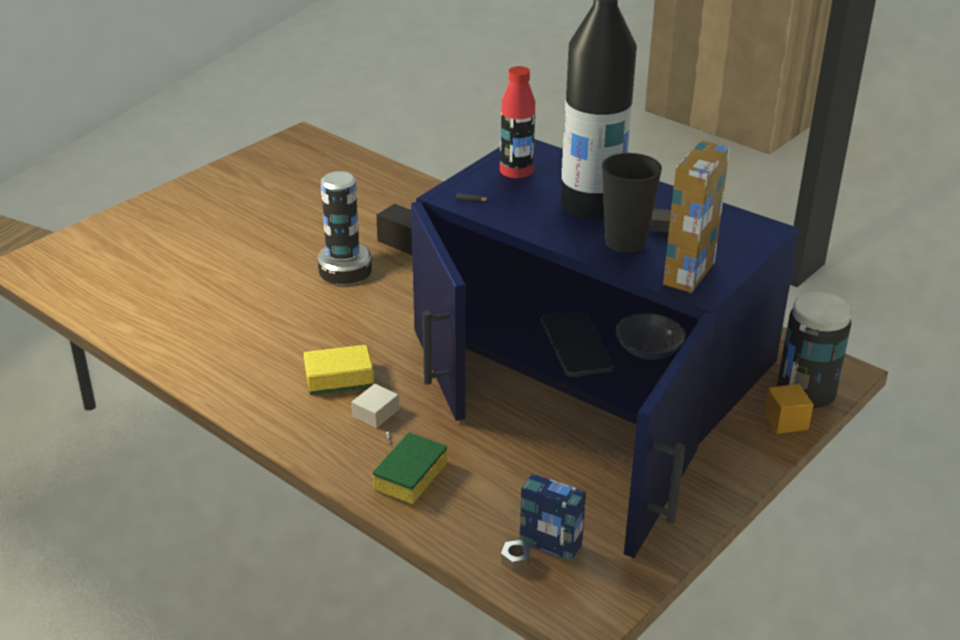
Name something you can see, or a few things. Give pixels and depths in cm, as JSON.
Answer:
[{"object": "can", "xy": [340, 215], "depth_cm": 193.6}, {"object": "jar", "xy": [816, 346], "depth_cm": 168.0}]

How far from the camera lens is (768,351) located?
5.861 ft

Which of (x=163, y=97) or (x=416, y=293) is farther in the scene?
(x=163, y=97)

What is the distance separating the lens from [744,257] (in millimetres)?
1650

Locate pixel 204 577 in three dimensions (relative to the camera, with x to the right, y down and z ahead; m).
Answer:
(-0.552, 0.516, 2.542)

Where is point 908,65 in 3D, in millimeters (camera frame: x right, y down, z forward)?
(1575, -936, 4661)

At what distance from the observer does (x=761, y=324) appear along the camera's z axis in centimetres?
171.8

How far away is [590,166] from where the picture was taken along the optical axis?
168.3 cm

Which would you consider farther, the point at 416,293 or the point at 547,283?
the point at 547,283

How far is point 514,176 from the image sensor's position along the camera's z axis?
1.821 m

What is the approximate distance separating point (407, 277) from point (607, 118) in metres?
0.504

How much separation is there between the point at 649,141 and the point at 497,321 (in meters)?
2.389

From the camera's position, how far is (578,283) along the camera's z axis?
1969 millimetres

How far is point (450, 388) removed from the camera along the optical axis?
1710mm

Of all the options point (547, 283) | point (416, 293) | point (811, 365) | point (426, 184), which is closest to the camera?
point (811, 365)

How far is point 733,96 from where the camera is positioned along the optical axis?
13.323 ft

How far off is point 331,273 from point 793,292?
179.1cm

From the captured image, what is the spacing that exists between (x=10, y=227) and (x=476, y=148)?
1.705 m
